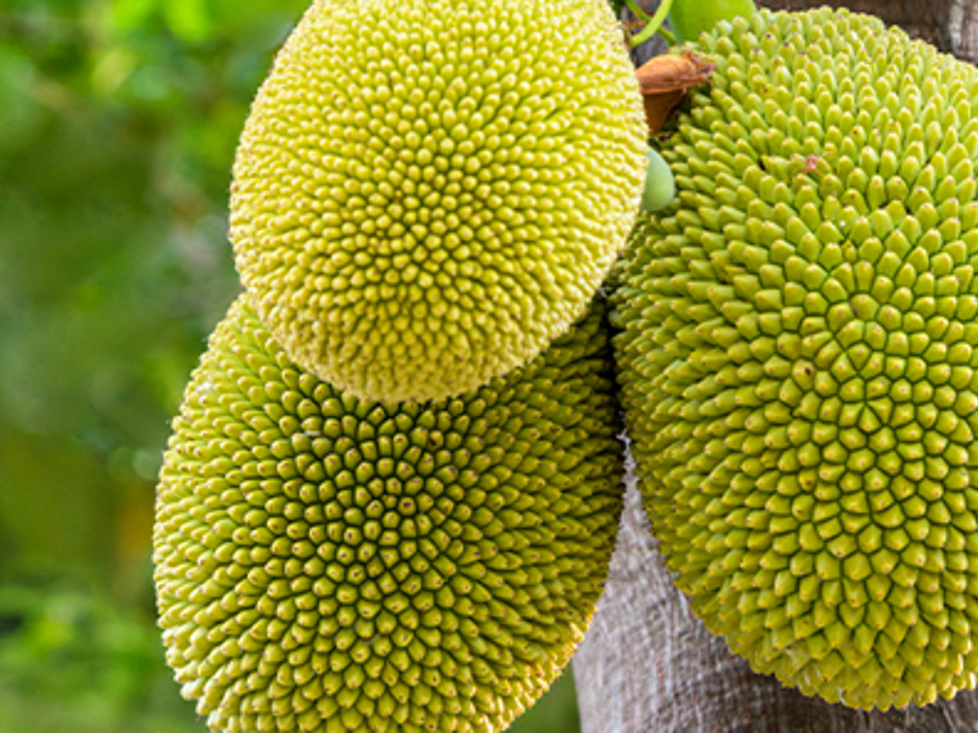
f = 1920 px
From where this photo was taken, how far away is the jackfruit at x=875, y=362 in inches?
32.5

